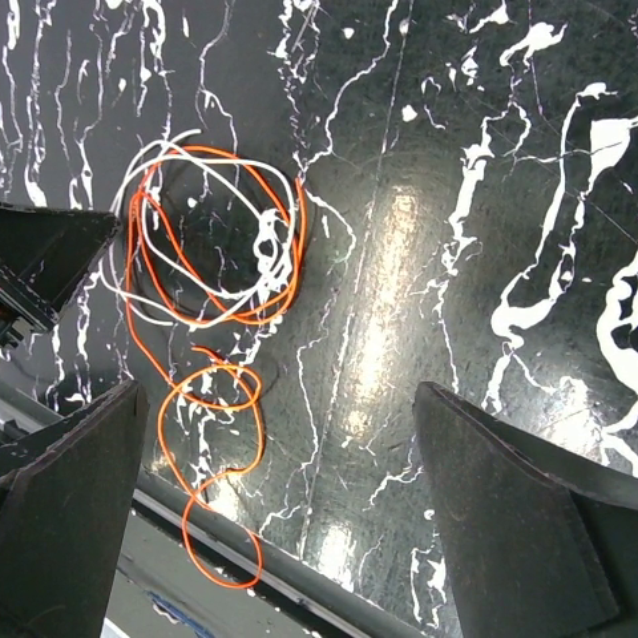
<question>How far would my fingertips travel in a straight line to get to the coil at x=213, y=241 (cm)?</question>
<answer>17.4</answer>
